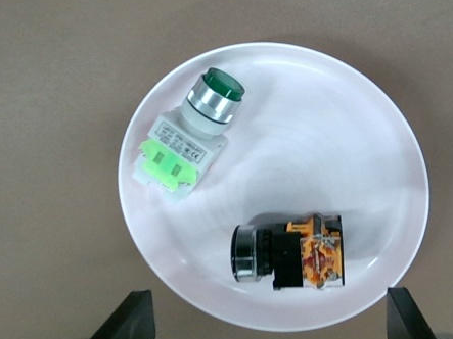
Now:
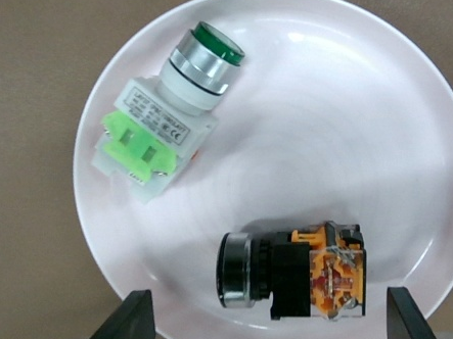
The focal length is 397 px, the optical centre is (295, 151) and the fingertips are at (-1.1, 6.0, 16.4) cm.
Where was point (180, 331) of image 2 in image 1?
[204, 299]
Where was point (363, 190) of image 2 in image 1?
[342, 189]
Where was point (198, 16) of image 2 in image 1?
[208, 63]
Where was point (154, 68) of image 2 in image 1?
[177, 102]
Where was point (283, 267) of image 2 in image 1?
[281, 251]
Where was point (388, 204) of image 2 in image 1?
[362, 199]
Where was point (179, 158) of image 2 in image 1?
[198, 173]
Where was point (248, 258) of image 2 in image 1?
[255, 244]
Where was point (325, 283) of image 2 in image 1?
[313, 262]
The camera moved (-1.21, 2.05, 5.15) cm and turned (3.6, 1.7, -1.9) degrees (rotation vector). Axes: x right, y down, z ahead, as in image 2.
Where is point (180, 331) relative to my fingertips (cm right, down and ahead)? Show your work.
Same point in image 1: (204, 299)
Lens distortion: small
With the camera's turn undone = (204, 299) rotated by (-3.6, -1.7, 1.9) degrees = (184, 326)
Parallax in y = 326 - 331 = -5 px, too small to triangulate
Depth ≈ 20.4 cm
Right of the camera = (x - centre x) · depth / focal length = (180 - 295) · 20.4 / 397 = -5.9 cm
Down from the camera = (y - centre y) · depth / focal length = (331 - 151) · 20.4 / 397 = 9.2 cm
From the fingertips = (right, down, depth) - fingertips = (-5.9, 9.2, 20.4) - (-1.1, 6.0, 16.4) = (-4.8, 3.2, 4.0) cm
Would closing now pinch that exact spot? no
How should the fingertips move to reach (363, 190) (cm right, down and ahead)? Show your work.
Same point in image 1: (342, 189)
Lens distortion: small
With the camera's turn undone = (342, 189) rotated by (-3.6, -1.7, 1.9) degrees = (329, 216)
Parallax in x = 329 - 363 = -34 px
Pixels from centre = 329 - 295 = 34 px
Depth = (focal length · move right - pixels from centre · move ahead) / parallax = (397 · (-1.21) - 34 · 5.15) / (-34) = (-480.37 - 175.1) / (-34) = -655.47 / (-34) = 19.3 cm
Right of the camera = (x - centre x) · depth / focal length = (363 - 295) · 19.3 / 397 = 3.3 cm
Down from the camera = (y - centre y) · depth / focal length = (190 - 151) · 19.3 / 397 = 1.9 cm
From the fingertips = (right, down, depth) - fingertips = (3.3, 1.9, 19.3) - (-1.1, 6.0, 16.4) = (4.4, -4.1, 2.9) cm
Would closing now pinch that exact spot? no
